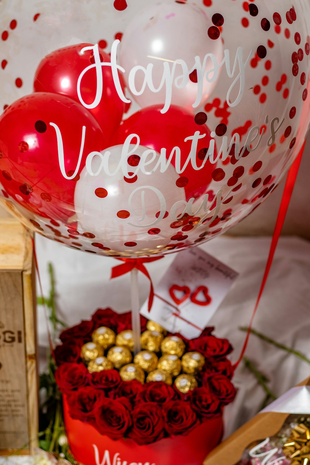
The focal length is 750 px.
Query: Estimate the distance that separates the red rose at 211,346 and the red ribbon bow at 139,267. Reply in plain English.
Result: About 7in, straight-line.
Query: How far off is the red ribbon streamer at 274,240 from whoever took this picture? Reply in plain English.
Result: It's about 41in away.
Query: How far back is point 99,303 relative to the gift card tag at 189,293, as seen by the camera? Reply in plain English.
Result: It's 10in farther away.
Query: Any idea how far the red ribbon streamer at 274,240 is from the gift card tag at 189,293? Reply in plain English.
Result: The distance is about 6in.
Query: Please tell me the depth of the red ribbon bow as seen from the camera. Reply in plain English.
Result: Maybe 41in.
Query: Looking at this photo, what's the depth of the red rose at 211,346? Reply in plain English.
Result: The camera is 43in from the red rose at 211,346.
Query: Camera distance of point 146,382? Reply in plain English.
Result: It's roughly 41in from the lens.
